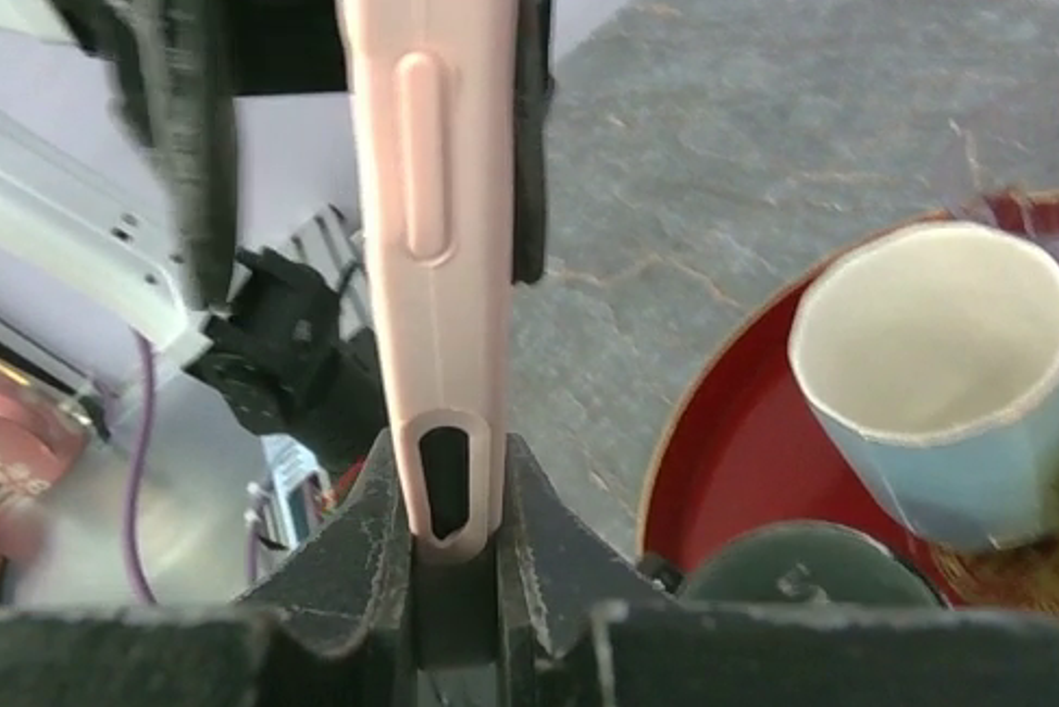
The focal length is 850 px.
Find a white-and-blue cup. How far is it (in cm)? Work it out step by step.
Location: (940, 364)
Endpoints: (981, 227), (981, 549)
Size in the image = 549 - 227 = 322 px
Actual size ≈ 11.2 cm
Distance from the camera = focal length · actual size / size in the image = 850 · 11.2 / 322 = 29.6 cm
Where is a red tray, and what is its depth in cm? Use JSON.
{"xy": [746, 462], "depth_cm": 39.7}
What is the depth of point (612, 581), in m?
0.084
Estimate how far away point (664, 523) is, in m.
0.389
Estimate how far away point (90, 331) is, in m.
0.790
